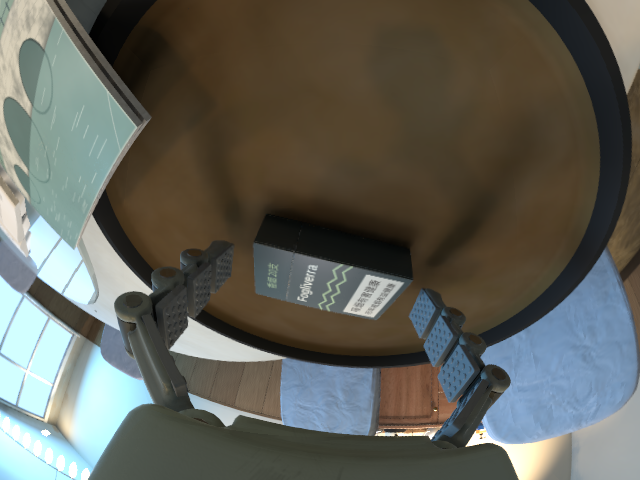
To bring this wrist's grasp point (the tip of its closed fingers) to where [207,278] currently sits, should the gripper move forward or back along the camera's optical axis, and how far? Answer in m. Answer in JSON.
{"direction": "back", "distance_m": 0.036}

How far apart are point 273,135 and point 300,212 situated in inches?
1.83

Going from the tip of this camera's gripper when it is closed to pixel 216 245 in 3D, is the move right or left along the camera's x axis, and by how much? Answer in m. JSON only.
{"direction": "left", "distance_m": 0.061}

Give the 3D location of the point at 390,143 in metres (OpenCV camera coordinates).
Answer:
(0.030, -0.041, 0.099)

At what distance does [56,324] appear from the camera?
2.041 metres

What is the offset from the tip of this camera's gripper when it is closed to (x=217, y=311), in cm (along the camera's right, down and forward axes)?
(-12.0, 5.5, 11.4)

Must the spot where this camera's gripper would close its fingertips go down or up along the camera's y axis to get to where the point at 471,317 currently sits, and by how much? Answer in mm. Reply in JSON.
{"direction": "down", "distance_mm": 47}

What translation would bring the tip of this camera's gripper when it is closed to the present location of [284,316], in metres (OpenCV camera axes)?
(-0.040, 0.052, 0.097)

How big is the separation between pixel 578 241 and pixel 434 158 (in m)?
0.124

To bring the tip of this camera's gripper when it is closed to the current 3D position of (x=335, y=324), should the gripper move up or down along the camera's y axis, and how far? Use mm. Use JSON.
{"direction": "down", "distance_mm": 58}

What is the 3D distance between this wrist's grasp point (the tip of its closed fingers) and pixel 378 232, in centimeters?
4.3

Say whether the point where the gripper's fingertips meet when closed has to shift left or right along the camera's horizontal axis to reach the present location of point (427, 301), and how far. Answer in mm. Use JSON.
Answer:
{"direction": "right", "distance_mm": 58}

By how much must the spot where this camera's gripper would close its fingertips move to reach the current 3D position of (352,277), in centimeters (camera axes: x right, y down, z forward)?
(1.4, -0.5, -1.2)

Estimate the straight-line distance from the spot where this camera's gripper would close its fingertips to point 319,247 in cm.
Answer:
2.7

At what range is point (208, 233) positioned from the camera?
164 mm

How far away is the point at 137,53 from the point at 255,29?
2.42 inches

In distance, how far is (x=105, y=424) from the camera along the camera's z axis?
5.508ft

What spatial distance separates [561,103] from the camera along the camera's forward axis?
2.41 inches

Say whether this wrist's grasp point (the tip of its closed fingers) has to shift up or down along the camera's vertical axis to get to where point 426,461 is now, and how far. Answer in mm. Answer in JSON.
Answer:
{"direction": "down", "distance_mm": 16}

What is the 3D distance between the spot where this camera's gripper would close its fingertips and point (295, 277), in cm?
1.9
